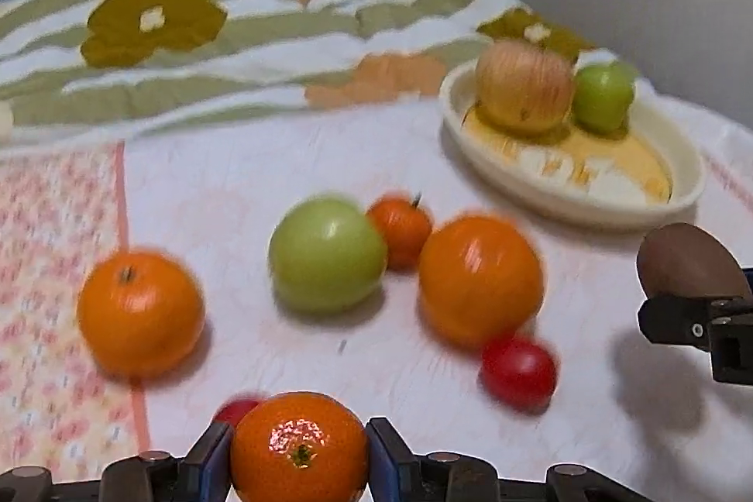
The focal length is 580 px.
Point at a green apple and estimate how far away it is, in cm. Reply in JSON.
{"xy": [326, 253], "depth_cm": 25.5}
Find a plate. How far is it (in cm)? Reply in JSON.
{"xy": [641, 180], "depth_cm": 35.3}
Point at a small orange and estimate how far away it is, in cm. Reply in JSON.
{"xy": [300, 449], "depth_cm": 13.1}
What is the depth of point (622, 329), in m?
0.272
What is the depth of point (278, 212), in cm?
33.3
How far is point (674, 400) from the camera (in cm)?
24.1
